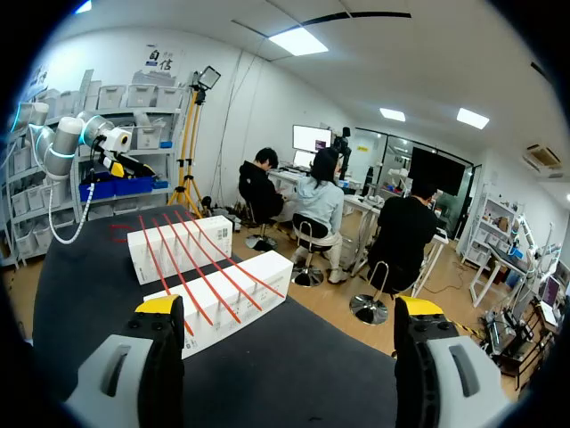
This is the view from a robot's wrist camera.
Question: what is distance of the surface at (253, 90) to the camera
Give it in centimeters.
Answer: 246.1 centimeters

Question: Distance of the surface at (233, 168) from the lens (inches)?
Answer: 110.0 inches

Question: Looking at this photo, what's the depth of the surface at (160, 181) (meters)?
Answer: 1.638 meters

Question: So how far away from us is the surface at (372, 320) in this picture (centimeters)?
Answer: 128.6 centimeters

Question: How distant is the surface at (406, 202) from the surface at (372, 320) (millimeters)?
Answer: 981 millimeters

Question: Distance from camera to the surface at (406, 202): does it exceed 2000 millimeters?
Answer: nope

